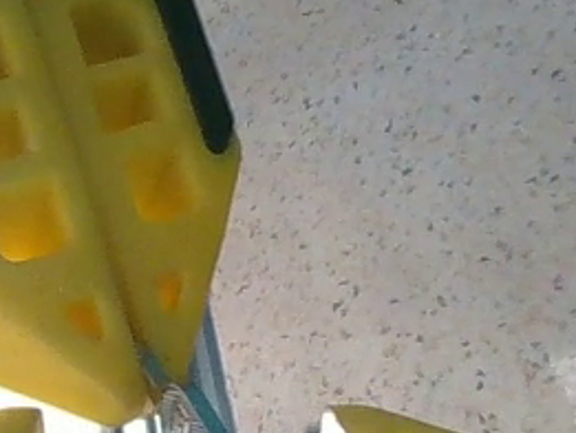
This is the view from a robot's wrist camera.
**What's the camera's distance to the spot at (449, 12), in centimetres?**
About 30.4 centimetres

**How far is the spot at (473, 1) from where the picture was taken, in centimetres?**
About 29.5 centimetres

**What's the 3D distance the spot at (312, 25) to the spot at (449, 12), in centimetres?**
About 7.6 centimetres

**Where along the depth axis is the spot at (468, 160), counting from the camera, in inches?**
About 11.2 inches

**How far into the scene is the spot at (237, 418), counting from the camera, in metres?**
About 0.346 metres

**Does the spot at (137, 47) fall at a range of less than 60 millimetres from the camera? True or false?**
False

